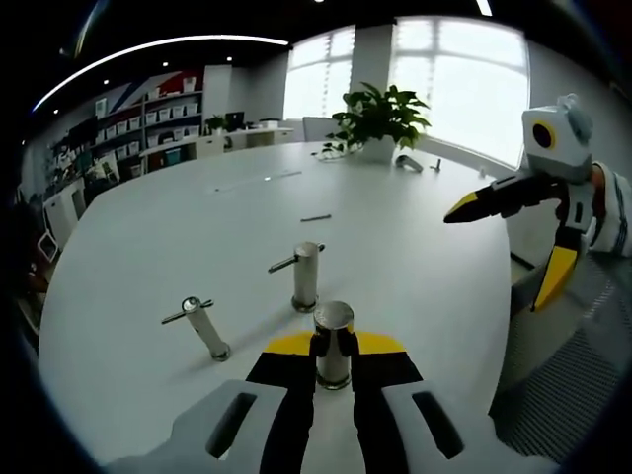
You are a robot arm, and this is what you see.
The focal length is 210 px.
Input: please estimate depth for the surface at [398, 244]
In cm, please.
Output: 29.7 cm.
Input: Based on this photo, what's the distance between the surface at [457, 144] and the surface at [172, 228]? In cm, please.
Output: 255.0 cm.
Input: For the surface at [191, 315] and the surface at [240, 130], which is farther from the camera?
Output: The surface at [240, 130].
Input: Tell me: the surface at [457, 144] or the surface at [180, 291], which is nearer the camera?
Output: The surface at [180, 291].
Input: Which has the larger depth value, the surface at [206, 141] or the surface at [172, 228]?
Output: The surface at [206, 141].
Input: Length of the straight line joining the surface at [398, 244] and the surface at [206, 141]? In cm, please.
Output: 283.0 cm.
